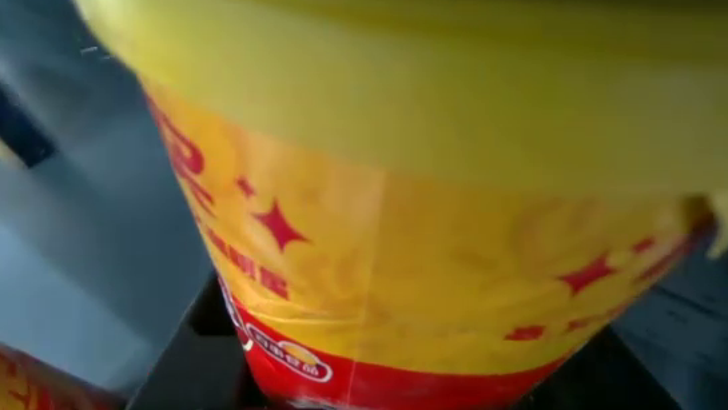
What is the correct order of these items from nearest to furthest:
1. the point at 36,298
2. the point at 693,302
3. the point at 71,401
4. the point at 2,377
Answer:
1. the point at 2,377
2. the point at 71,401
3. the point at 693,302
4. the point at 36,298

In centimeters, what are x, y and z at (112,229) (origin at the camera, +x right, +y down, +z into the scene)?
(-21.5, 2.1, 36.3)

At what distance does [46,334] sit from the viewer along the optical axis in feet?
0.99

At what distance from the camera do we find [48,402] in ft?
0.56

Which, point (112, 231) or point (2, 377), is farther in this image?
point (112, 231)

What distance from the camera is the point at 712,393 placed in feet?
0.87

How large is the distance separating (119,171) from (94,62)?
0.613ft

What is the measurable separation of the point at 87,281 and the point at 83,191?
10.3 centimetres

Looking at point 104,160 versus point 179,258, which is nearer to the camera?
point 179,258

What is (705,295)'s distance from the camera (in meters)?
0.23

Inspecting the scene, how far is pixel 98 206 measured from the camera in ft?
1.25

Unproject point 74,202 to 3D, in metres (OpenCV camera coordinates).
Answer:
(-0.263, -0.002, 0.383)

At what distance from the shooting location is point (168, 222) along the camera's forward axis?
36.5 cm

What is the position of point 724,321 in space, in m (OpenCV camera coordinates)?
(0.194, 0.063, 0.237)

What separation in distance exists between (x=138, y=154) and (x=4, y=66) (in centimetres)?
26.1

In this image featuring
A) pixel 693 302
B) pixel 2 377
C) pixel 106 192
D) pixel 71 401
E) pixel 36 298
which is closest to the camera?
pixel 2 377

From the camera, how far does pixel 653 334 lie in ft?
0.90

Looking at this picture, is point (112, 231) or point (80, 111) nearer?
point (112, 231)

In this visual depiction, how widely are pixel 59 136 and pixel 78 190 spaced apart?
0.08 m

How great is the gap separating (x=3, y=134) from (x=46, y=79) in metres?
0.17

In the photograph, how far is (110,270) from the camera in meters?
0.34

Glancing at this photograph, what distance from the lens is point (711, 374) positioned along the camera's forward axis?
0.878 ft

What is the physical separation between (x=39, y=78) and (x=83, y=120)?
0.11 metres
